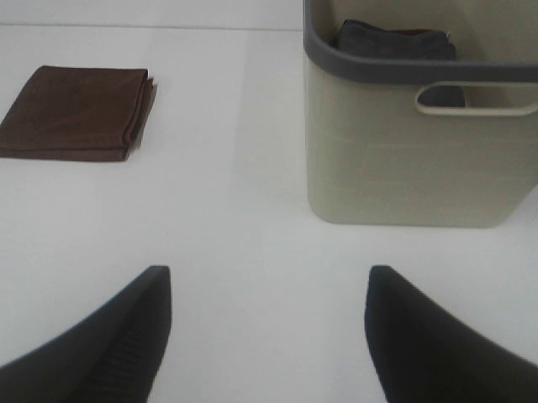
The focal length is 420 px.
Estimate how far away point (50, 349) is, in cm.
7.5
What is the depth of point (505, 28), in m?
0.447
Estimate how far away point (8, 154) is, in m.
0.507
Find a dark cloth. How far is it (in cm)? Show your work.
Position in the image: (71, 113)
Endpoints: (9, 112), (145, 116)
Apparent size = sqrt((145 - 9)^2 + (116 - 112)^2) = 136 px
Real size ≈ 16.5 cm
Depth = focal length * real size / apparent size = 420 * 16.5 / 136 = 51.0 cm
